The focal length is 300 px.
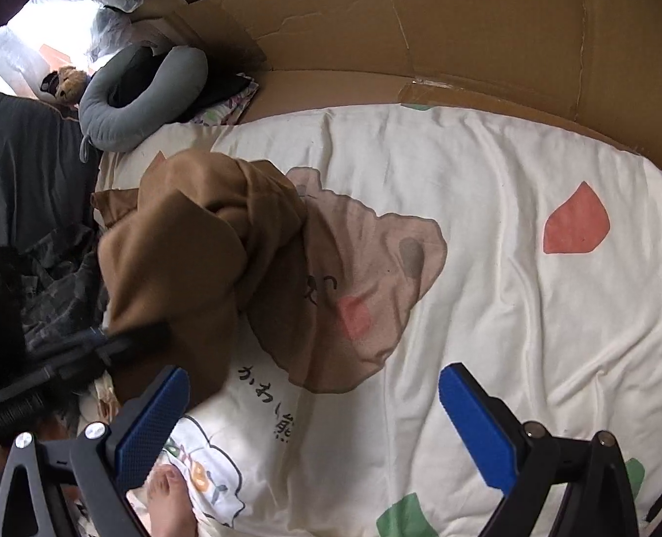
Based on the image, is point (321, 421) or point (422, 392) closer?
point (422, 392)

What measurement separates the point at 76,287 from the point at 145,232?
438 millimetres

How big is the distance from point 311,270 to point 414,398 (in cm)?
14.6

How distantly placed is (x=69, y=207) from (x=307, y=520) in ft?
2.243

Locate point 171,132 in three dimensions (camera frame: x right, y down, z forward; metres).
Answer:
(-0.259, -0.228, 0.411)

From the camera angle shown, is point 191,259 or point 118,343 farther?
point 191,259

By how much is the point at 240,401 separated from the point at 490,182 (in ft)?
1.032

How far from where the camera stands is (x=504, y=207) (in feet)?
0.728

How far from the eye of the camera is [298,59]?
425 mm

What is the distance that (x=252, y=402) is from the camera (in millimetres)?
267

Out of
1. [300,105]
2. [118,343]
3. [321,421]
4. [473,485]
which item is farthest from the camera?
[300,105]

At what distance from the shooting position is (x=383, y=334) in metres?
0.236

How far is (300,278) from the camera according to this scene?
0.283m

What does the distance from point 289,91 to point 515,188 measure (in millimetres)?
382

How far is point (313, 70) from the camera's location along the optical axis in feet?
1.423

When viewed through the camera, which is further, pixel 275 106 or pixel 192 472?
pixel 275 106

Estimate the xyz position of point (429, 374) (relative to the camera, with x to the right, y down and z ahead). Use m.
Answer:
(0.075, 0.080, 0.211)

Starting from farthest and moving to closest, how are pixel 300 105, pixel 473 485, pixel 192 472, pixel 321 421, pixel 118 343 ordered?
pixel 300 105 → pixel 192 472 → pixel 321 421 → pixel 473 485 → pixel 118 343

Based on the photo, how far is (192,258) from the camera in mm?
178

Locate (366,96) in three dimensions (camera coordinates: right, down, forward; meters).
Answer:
(0.050, -0.231, 0.357)

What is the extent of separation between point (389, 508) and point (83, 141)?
694mm

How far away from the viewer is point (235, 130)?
1.400 feet

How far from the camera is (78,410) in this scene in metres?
0.426
